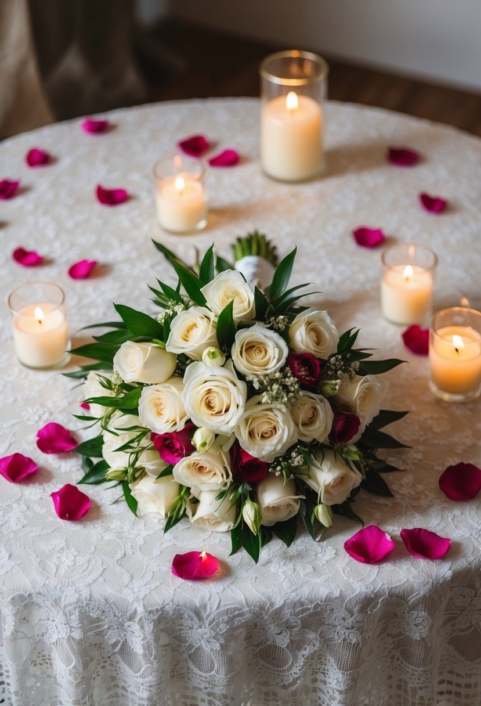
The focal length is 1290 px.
Query: How much more depth does the spot at (85, 150) have than the spot at (311, 500)? [cm]
Result: about 51.3 cm
Query: Can you measure the pink rose petal at (425, 543) to the spot at (85, 150)? [cm]
Result: about 75.1 cm
Query: Depth to the pink rose petal at (425, 543), please. [cm]
Result: about 108.6 cm
